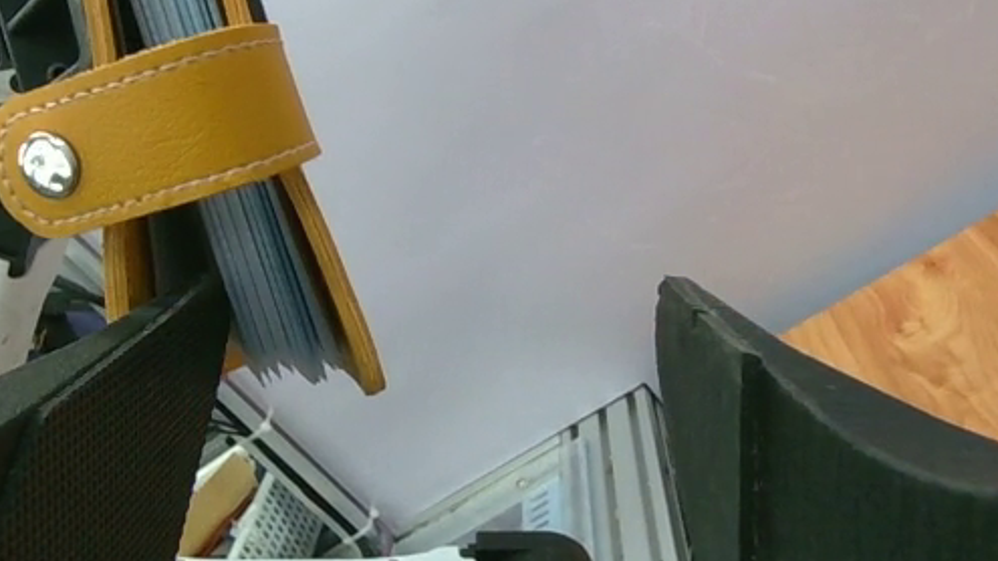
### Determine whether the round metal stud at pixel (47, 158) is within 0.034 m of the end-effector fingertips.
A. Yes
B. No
B.

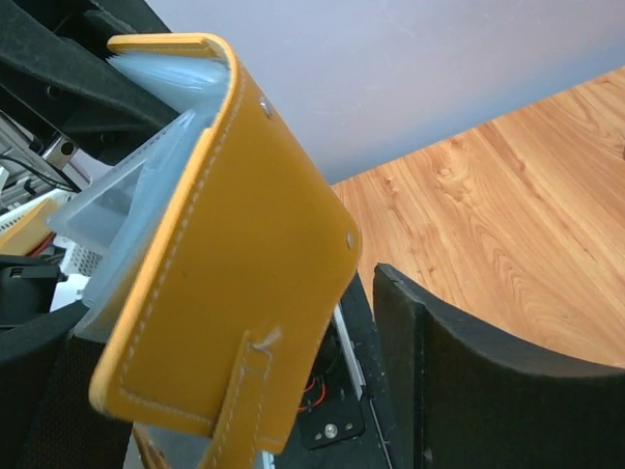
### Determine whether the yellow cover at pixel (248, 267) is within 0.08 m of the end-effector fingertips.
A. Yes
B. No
A.

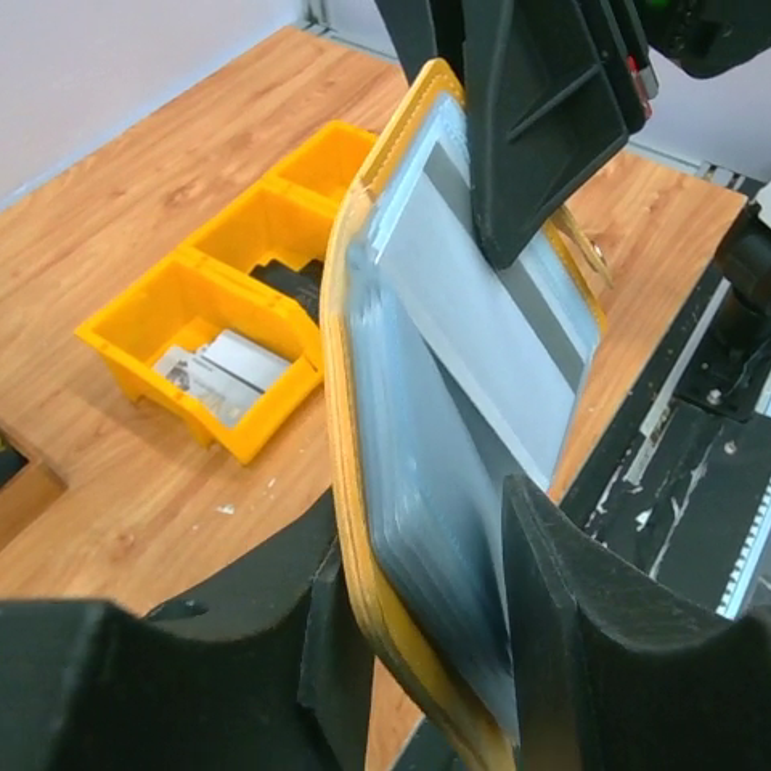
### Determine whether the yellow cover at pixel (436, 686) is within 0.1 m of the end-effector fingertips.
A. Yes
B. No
A.

